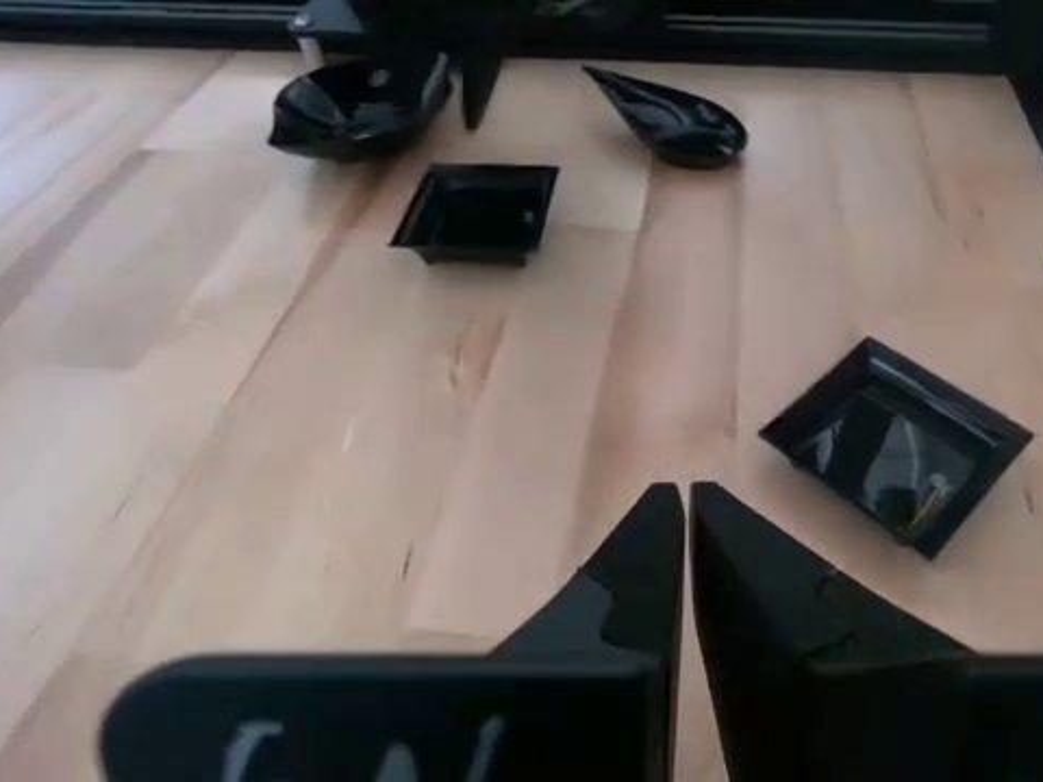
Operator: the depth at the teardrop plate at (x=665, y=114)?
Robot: about 35.5 centimeters
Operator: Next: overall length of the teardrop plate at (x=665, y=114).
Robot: about 7.5 centimeters
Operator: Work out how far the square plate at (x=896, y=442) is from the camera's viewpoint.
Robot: about 22.2 centimeters
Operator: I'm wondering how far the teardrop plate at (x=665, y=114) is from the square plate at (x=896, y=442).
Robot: about 21.6 centimeters
